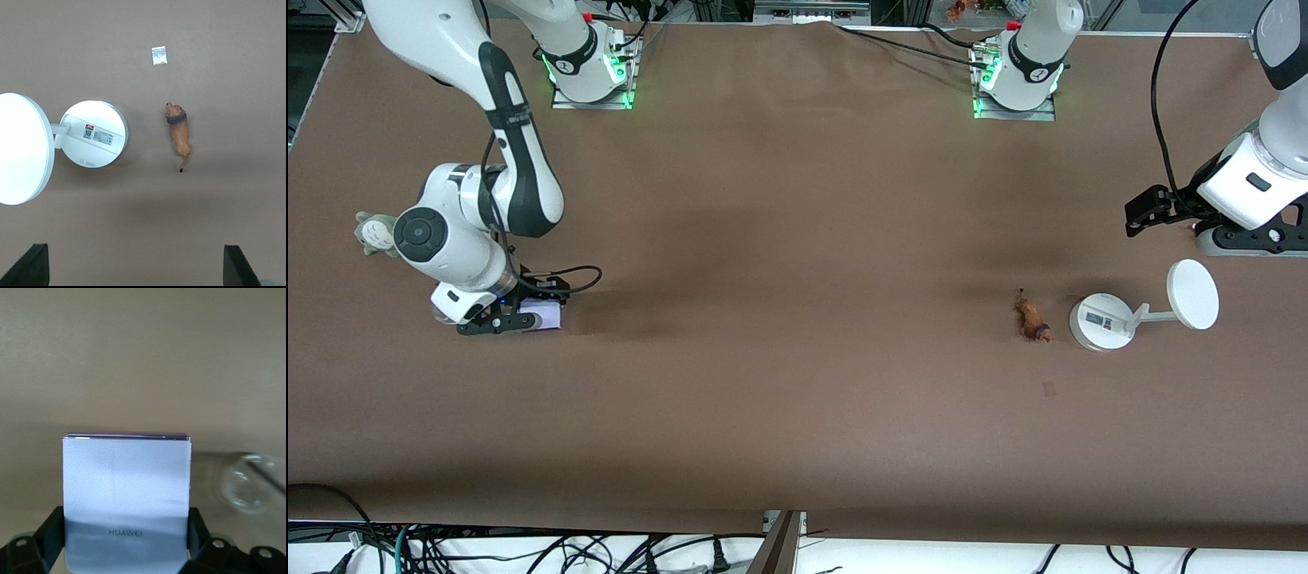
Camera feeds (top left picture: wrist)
Moving straight along its axis, the tool tip reaches the level of the paper scrap located at (158, 55) after 14.8 inches.
Moving straight along its axis, the tool tip reaches the level of the stand located at (93, 133) after 14.2 inches.
Relative to where the gripper currently aims, the paper scrap located at (158, 55) lies 0.6 inches right and 7.0 inches up.
In the end effector frame, the vertical misalignment between the approach axis and the stand located at (93, 133) is 1.6 inches up.
In the left-right direction, the stand located at (93, 133) is displaced from the claw by 3.9 inches left.
